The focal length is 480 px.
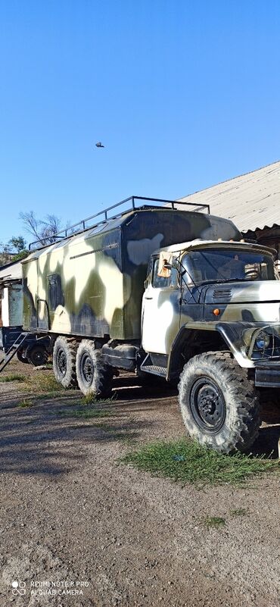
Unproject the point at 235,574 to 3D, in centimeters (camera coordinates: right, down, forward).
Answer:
(58, 164, 293)

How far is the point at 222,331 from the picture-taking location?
5.05 meters

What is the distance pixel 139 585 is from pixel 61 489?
5.44ft

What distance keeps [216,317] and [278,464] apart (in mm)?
1683

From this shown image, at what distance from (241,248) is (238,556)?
14.5ft

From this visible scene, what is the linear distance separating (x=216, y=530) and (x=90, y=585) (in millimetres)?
1063

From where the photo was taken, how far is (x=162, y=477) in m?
4.54

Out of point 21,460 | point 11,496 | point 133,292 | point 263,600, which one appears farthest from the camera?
point 133,292

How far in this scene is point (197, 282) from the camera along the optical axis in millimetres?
6172

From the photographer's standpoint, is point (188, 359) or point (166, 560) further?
point (188, 359)

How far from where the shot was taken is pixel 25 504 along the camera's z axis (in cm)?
408

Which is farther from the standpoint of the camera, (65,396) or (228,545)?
(65,396)

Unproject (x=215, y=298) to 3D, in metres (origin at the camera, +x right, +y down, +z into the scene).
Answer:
(0.88, -0.05, 5.63)

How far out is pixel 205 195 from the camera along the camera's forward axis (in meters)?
18.9

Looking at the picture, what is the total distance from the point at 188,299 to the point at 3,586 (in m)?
3.90

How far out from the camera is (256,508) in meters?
3.84

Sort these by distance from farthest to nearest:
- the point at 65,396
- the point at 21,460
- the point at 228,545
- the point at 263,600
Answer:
1. the point at 65,396
2. the point at 21,460
3. the point at 228,545
4. the point at 263,600

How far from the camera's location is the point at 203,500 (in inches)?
158

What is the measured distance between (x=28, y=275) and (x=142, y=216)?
5957mm

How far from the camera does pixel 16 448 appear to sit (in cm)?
570

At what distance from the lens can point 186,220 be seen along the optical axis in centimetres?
805

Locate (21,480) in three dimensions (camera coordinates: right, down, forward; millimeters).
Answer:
(-1132, 1693, 4633)

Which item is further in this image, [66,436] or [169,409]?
[169,409]
